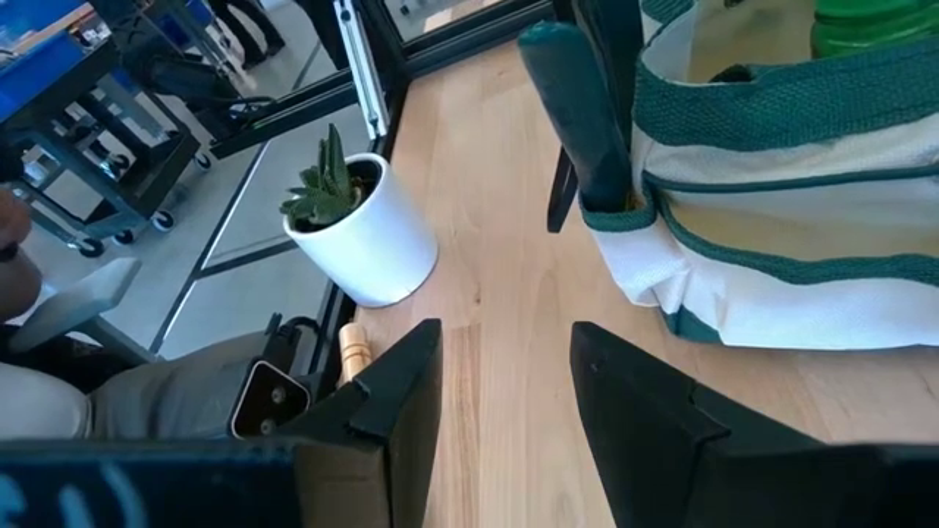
- Would moving the gripper 10 inches in its pointing direction leave it still before the green plant?
= No
- For alignment with the green plant, would you move the gripper left or right?
= left
